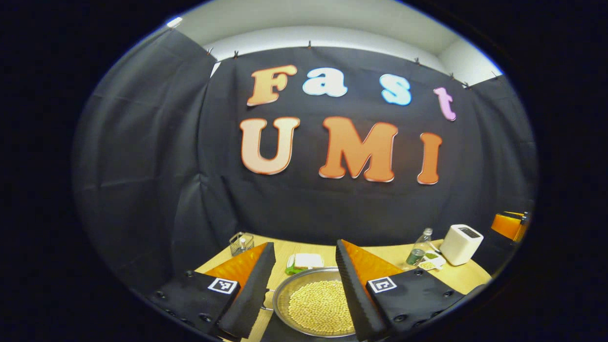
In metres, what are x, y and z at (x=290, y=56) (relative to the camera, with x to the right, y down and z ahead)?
(-0.080, -0.833, 0.743)

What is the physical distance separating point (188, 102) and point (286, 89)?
591 mm

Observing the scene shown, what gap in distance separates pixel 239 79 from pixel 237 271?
1.114m

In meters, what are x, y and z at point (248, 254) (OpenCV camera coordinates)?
(-0.045, 0.078, 0.105)

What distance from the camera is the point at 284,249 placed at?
2.279ft

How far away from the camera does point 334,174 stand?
712mm

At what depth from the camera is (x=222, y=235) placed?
0.811 metres

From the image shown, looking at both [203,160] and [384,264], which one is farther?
[203,160]

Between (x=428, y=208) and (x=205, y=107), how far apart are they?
59.03 inches

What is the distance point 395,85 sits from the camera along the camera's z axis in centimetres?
63.7

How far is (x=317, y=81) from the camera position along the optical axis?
72.3 centimetres

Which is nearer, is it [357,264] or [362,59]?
[357,264]

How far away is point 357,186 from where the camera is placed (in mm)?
687

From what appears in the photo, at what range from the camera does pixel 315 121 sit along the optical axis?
71.6cm

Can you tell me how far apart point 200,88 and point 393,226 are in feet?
4.895

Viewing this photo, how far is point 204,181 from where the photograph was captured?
763mm

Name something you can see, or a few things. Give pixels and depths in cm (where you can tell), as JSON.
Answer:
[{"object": "green plate", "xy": [294, 270], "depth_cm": 48.8}, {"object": "clear bottle", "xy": [418, 249]}, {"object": "wire holder", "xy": [241, 243]}, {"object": "white toaster", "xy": [461, 244]}, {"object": "round steel pot", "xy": [286, 296]}]
